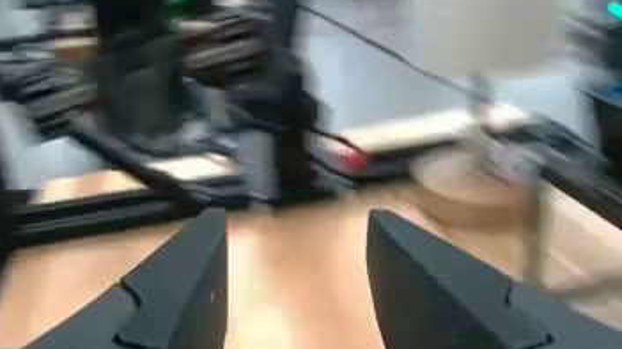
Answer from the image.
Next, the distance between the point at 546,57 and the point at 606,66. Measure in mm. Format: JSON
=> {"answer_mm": 3658}
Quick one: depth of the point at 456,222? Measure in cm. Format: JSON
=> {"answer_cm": 64.7}
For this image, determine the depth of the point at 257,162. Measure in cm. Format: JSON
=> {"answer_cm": 71.7}
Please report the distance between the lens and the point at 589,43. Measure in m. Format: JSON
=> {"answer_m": 4.248}
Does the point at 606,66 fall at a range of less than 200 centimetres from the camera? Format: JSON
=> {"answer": false}
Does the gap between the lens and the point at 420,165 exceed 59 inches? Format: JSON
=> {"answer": false}
